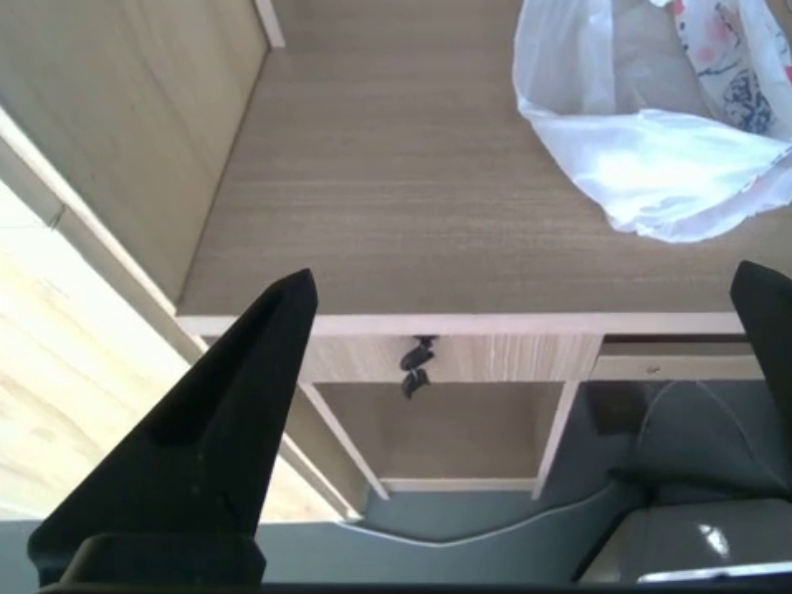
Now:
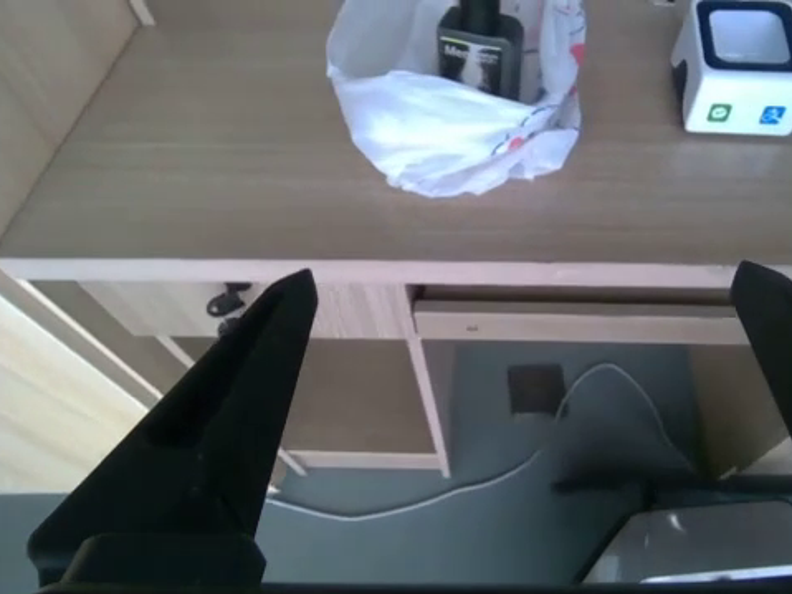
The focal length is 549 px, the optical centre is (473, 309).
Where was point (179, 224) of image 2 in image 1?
[377, 274]
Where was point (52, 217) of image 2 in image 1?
[232, 269]
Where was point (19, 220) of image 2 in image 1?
[195, 273]
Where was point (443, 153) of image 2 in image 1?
[676, 196]
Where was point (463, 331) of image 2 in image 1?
[641, 373]
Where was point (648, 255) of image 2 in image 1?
out of view
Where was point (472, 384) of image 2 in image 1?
hidden
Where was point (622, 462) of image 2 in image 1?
[711, 479]
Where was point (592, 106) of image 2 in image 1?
hidden
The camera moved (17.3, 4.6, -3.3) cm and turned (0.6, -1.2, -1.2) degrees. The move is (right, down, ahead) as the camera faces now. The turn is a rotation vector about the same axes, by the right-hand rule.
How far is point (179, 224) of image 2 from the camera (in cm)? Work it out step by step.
In image 1: (377, 274)
Lens distortion: small
Without the rotation = (377, 274) rotated by (-0.6, 1.2, 1.2) degrees = (390, 278)
Parallax in x = 390 - 179 = 211 px
Pixels from centre = 390 - 473 = -83 px
Depth = (focal length * move right - pixels from centre * move ahead) / parallax = (549 * 17.3 - (-83) * (-3.3)) / 211 = (9497.7 - 273.9) / 211 = 9223.8 / 211 = 43.7 cm
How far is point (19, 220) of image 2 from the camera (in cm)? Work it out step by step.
In image 1: (195, 273)
Lens distortion: too large to triangulate
Depth ≈ 43.7 cm
